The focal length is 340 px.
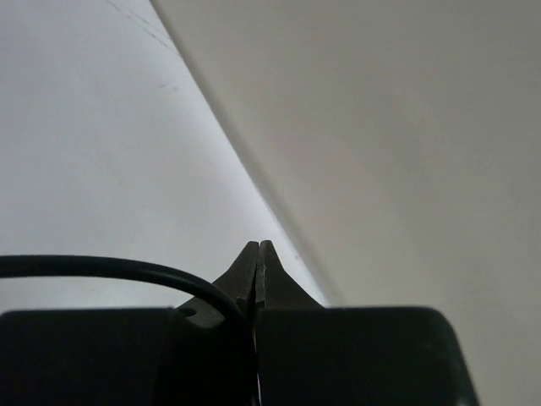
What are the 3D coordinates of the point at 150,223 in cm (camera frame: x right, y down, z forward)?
(-17.7, 2.6, 48.3)

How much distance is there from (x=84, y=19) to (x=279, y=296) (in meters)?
0.603

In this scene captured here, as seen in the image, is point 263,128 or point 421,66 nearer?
point 421,66

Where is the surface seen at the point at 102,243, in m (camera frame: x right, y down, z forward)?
(-0.224, 0.050, 0.439)

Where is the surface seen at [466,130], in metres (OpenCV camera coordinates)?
(0.216, -0.083, 0.368)

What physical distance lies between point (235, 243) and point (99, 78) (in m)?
0.328

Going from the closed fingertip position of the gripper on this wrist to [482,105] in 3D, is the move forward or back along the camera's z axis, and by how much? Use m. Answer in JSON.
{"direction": "forward", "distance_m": 0.198}

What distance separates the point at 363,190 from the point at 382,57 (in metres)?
0.183

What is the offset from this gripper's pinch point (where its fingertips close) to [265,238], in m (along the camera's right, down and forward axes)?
(-0.007, 0.040, 0.445)

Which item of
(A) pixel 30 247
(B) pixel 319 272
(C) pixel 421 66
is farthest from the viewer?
(B) pixel 319 272

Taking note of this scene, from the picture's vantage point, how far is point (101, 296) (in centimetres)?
42.1

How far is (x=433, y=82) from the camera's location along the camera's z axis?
367 mm

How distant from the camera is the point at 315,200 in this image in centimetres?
56.1

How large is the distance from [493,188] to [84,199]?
50.5 cm

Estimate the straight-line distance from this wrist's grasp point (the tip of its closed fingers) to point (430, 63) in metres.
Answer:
0.326

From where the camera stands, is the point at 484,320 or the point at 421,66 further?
the point at 484,320

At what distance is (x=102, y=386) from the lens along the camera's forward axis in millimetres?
29

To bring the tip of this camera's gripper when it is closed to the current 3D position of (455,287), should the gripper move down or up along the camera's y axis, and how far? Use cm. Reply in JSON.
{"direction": "down", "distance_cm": 9.5}

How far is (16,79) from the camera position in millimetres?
433

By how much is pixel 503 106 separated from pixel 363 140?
0.162 m

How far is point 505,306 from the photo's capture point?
0.431 m

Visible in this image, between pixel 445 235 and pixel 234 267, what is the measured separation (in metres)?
0.411

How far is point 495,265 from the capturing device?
1.360 feet

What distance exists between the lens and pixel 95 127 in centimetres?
47.6

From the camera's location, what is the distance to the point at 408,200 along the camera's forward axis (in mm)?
451

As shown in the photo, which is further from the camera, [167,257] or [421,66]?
[167,257]

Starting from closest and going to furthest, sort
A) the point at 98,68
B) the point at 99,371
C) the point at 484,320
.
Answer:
1. the point at 99,371
2. the point at 484,320
3. the point at 98,68
